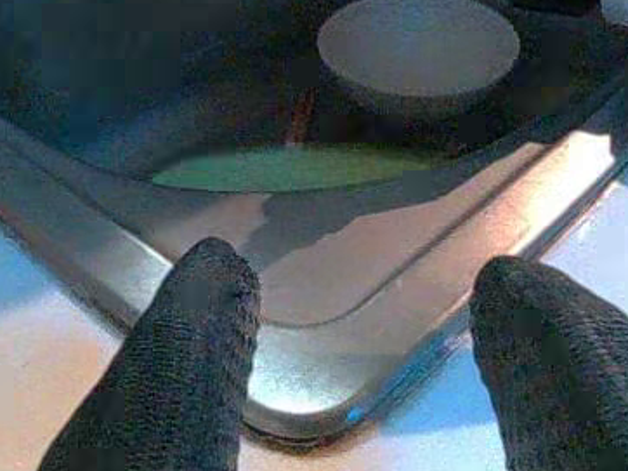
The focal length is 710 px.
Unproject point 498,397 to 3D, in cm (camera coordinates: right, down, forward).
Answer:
(2.4, 2.1, 9.1)

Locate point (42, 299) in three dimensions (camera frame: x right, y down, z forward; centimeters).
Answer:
(-7.0, 1.7, 18.0)

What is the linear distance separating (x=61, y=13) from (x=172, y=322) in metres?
0.441

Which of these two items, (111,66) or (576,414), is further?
(111,66)

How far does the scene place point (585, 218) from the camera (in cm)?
19.3

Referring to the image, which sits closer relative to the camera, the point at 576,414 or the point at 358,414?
the point at 576,414

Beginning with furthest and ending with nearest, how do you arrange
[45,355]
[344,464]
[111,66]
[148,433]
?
[111,66]
[45,355]
[344,464]
[148,433]

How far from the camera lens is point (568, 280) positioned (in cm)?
8.9

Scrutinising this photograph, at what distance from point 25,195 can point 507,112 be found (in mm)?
419

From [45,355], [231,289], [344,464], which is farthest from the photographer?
[45,355]

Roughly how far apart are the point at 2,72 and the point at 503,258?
40.9 cm

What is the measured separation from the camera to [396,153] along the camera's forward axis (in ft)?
1.732

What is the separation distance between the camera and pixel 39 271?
0.616ft

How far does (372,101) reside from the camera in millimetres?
541

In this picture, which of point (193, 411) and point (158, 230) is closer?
point (193, 411)

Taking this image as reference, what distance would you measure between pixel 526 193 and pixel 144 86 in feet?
1.299

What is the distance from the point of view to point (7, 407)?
0.155 m

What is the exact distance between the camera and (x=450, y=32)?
590 mm

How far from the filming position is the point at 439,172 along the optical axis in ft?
0.684

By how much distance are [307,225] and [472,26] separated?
0.454 meters

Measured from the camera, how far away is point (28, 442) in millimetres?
148

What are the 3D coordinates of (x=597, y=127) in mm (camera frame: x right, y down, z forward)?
(88, -33, 218)

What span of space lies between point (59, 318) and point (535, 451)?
0.131m
